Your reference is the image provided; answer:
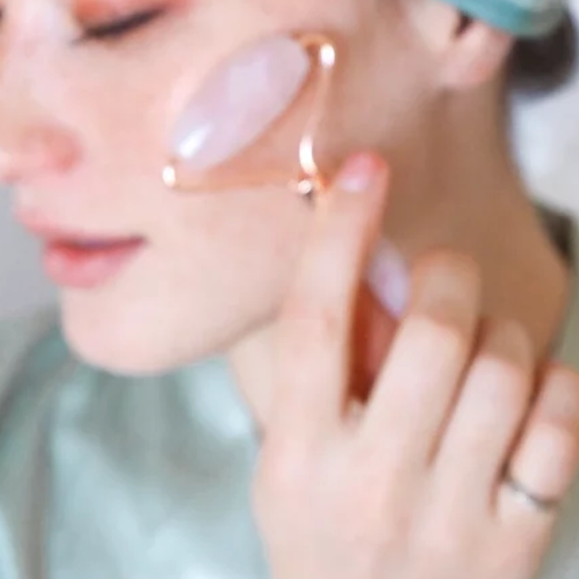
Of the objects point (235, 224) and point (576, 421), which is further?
point (235, 224)

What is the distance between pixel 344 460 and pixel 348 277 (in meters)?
0.08

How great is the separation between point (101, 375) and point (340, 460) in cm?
35

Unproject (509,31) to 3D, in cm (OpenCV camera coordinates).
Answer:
(12, -14, 74)

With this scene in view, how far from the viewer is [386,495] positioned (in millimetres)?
592

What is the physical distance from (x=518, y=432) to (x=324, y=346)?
3.9 inches

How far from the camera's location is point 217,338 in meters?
0.72

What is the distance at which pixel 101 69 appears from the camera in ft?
2.23

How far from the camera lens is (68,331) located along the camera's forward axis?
2.42 ft

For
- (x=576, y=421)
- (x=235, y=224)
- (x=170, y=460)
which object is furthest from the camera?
(x=170, y=460)

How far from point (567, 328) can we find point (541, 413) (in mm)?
235

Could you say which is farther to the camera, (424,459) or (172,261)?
(172,261)

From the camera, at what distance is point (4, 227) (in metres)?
1.30

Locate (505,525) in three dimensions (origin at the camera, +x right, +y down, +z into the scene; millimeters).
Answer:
(100, 109, 593)

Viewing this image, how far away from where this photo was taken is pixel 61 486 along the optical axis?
868 mm

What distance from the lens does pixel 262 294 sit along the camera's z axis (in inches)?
28.2

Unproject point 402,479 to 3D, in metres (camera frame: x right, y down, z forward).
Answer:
(0.05, 0.09, 0.59)

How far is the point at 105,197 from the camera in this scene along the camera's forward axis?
2.27ft

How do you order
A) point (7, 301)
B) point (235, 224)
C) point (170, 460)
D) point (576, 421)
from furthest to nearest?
point (7, 301) > point (170, 460) > point (235, 224) > point (576, 421)

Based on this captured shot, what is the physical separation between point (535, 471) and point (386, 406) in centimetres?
7

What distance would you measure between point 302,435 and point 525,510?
11 cm

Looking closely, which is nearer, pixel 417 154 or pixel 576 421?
pixel 576 421

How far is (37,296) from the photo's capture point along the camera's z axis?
136 cm
